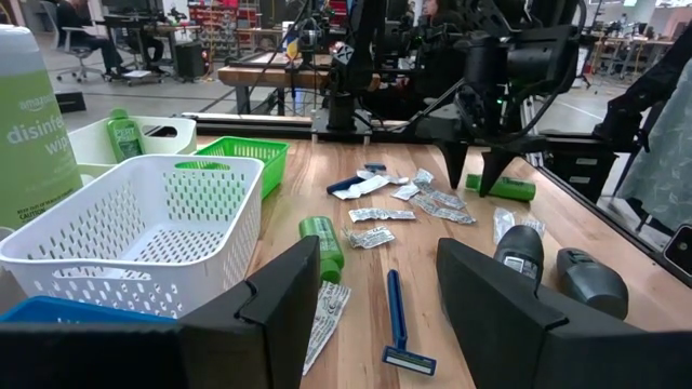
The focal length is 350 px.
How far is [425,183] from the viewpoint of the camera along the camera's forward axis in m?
0.549

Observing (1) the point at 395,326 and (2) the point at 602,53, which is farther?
(2) the point at 602,53

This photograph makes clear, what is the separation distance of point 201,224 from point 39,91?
0.190 m

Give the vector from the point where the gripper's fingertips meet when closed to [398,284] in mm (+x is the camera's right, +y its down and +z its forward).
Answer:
(35, 60, 205)

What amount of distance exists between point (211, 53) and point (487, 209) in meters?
4.177

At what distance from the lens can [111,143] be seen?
1.693ft

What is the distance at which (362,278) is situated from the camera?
33.6 cm

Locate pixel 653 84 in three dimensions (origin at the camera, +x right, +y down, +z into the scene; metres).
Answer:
(0.590, -0.218, 0.671)

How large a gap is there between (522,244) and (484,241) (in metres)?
0.074

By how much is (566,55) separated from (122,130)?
593mm

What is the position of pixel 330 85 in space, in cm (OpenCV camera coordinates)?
(-3.6, -21.9, 68.9)

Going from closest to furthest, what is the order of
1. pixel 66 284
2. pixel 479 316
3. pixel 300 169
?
1. pixel 479 316
2. pixel 66 284
3. pixel 300 169

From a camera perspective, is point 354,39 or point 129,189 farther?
point 354,39

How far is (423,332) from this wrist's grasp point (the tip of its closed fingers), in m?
0.201

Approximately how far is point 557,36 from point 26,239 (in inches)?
20.74

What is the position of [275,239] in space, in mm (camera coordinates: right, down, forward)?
(-83, 48, 397)

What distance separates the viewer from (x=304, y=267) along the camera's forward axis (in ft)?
0.274

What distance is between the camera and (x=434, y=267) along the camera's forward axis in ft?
1.191

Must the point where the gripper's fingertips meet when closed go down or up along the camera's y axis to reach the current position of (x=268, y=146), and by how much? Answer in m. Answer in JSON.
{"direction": "up", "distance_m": 0.099}

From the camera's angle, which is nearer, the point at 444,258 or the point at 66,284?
the point at 444,258

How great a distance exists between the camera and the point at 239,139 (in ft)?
1.822

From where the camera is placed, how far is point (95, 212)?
0.316m

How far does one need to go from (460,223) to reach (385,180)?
0.147 m

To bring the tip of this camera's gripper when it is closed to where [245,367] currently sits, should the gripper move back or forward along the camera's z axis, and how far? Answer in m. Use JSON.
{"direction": "back", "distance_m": 0.060}

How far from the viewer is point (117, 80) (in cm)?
382.5

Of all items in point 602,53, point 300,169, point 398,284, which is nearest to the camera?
point 398,284

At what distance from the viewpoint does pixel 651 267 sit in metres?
0.370
